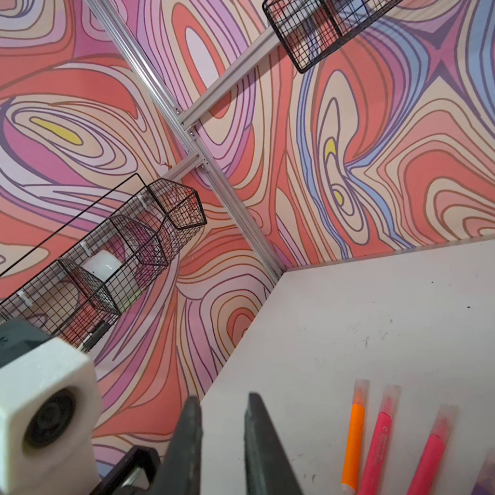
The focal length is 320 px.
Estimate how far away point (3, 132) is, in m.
0.617
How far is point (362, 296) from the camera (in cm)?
60.6
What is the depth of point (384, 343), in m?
0.493
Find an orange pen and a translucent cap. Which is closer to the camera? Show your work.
Orange pen: at (361, 389), depth ≈ 45.4 cm
Translucent cap: at (493, 473), depth ≈ 30.1 cm
Compare the depths: 30.1 < 45.4
Answer: translucent cap
